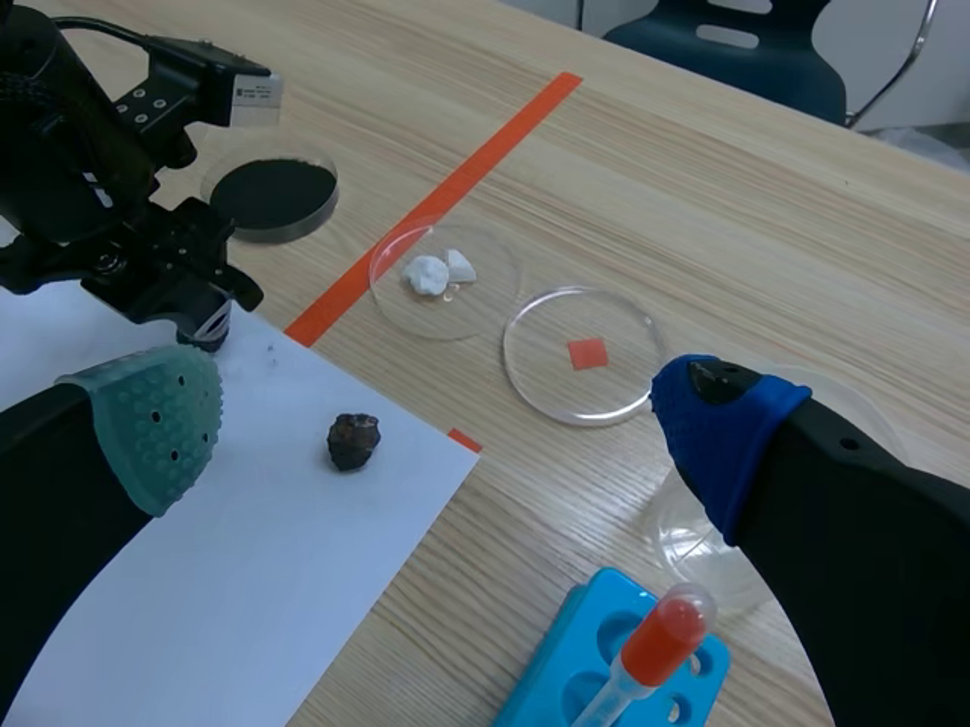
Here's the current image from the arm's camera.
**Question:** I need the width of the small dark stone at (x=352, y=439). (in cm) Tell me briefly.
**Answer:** Probably around 2.4 cm.

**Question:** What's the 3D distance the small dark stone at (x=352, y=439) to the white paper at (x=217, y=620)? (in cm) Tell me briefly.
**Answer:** Close to 9.7 cm.

